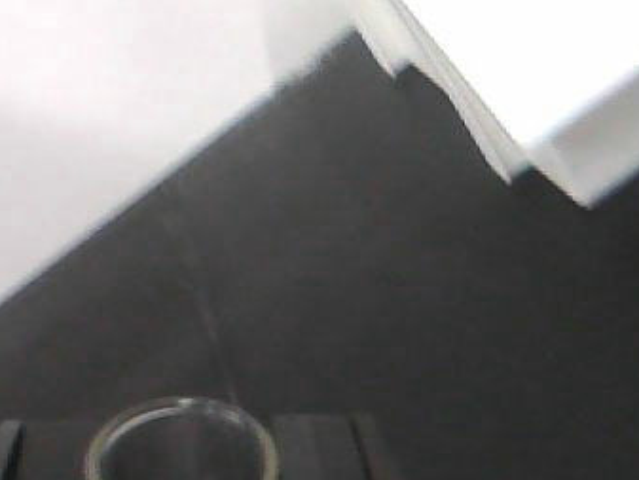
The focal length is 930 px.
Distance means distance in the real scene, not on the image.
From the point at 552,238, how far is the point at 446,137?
0.110 m

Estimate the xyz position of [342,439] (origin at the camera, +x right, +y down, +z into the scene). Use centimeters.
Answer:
(0.3, 2.3, 10.7)

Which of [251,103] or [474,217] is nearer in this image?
[474,217]

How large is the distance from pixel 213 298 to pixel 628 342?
0.749 ft

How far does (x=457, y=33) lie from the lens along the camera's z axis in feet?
1.083

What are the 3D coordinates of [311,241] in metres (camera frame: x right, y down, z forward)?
(-0.003, 0.001, 0.479)

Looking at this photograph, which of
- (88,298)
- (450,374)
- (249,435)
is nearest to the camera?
(249,435)

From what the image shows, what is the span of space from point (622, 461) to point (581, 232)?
10.5 cm

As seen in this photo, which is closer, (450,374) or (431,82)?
(450,374)

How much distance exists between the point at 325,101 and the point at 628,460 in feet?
1.100

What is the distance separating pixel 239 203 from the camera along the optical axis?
1.810 feet

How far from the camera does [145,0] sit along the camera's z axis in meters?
0.542

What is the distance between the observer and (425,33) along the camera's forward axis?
340 mm

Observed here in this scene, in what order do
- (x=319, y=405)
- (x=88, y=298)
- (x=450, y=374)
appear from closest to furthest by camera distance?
1. (x=450, y=374)
2. (x=319, y=405)
3. (x=88, y=298)

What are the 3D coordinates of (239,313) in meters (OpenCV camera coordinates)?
(-0.039, 0.038, 0.468)

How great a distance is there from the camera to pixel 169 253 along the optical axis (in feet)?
1.838

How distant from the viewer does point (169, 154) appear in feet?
1.929

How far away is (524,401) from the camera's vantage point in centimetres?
33.2

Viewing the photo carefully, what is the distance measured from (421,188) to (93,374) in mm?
206

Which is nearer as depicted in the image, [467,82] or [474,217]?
[467,82]

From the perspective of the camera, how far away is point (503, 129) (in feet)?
1.089

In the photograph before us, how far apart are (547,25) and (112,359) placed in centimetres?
28.2

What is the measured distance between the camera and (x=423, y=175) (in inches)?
18.25
